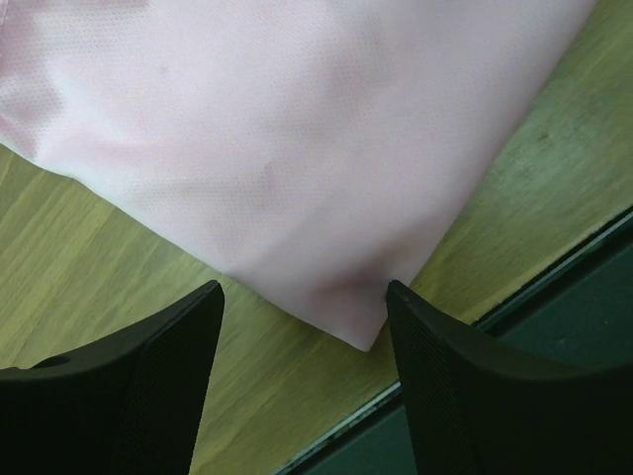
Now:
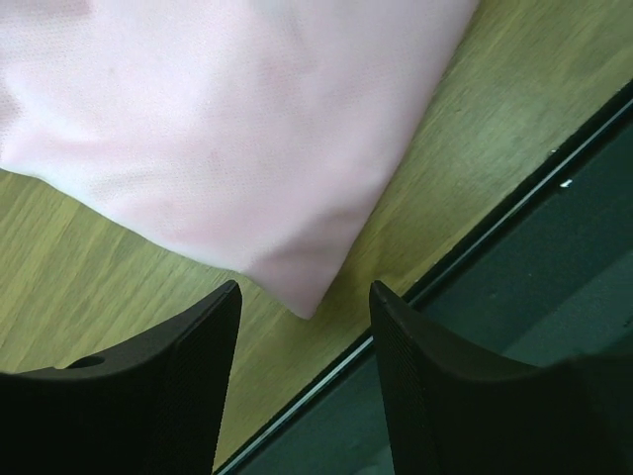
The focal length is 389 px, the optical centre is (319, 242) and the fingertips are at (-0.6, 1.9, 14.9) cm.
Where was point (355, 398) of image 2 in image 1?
[397, 436]
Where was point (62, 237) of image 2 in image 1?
[93, 241]
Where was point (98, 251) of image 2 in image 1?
[130, 259]
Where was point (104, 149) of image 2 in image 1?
[149, 155]
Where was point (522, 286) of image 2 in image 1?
[597, 334]
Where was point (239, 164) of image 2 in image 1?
[295, 182]
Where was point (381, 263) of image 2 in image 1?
[439, 297]
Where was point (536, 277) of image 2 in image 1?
[614, 326]
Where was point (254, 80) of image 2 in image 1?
[323, 91]
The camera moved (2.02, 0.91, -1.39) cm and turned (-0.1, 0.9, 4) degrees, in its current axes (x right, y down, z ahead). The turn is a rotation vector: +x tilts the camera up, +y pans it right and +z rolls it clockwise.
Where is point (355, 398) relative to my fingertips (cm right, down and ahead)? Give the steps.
In image 1: (397, 436)
Lens distortion: small
Without the rotation = (397, 436) rotated by (0.1, -0.9, -4) degrees = (404, 429)
Shift in x = 404 - 355 = 49 px
Pixels from centre = 404 - 319 = 85 px
Depth = (focal length · move right - pixels from centre · move ahead) / shift = (389 · 2.02 - 85 · (-1.39)) / 49 = (785.78 - (-118.15)) / 49 = 903.93 / 49 = 18.4 cm
Right of the camera = (x - centre x) · depth / focal length = (355 - 319) · 18.4 / 389 = 1.7 cm
Down from the camera = (y - centre y) · depth / focal length = (398 - 242) · 18.4 / 389 = 7.4 cm
From the fingertips = (right, down, depth) - fingertips = (1.7, 7.4, 18.4) - (-0.6, 1.9, 14.9) = (2.3, 5.5, 3.5) cm
Between the fingers? no
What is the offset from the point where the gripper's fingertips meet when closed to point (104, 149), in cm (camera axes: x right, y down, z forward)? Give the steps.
In image 1: (149, 155)
Lens distortion: small
Without the rotation = (149, 155) rotated by (0.1, -0.9, -4) degrees = (136, 166)
Shift in x = 136 - 104 = 32 px
Pixels from centre = 136 - 319 = -183 px
Depth = (focal length · move right - pixels from centre · move ahead) / shift = (389 · 2.02 - (-183) · (-1.39)) / 32 = (785.78 - 254.37) / 32 = 531.41 / 32 = 16.6 cm
Right of the camera = (x - centre x) · depth / focal length = (104 - 319) · 16.6 / 389 = -9.2 cm
Down from the camera = (y - centre y) · depth / focal length = (149 - 242) · 16.6 / 389 = -4.0 cm
From the fingertips = (right, down, depth) - fingertips = (-9.2, -4.0, 16.6) - (-0.6, 1.9, 14.9) = (-8.6, -5.9, 1.7) cm
Between the fingers? no
